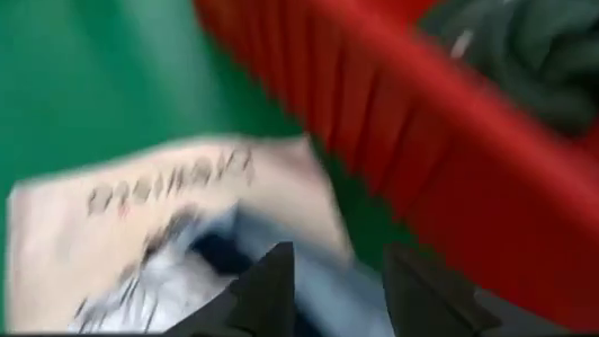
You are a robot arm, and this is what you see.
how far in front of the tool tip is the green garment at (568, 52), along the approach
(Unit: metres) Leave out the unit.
0.215
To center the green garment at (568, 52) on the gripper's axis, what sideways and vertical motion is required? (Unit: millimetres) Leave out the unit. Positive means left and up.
(-202, 67)
